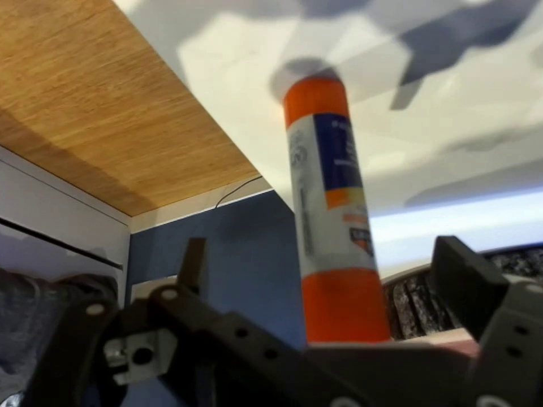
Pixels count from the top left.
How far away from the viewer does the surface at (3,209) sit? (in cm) 132.8 centimetres
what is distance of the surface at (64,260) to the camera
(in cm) 150.3 centimetres
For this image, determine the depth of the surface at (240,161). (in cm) 157.1 centimetres
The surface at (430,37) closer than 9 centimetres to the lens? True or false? False
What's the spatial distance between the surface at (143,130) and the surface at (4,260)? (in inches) 24.3 inches
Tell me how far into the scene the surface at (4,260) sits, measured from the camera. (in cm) 128.6 centimetres
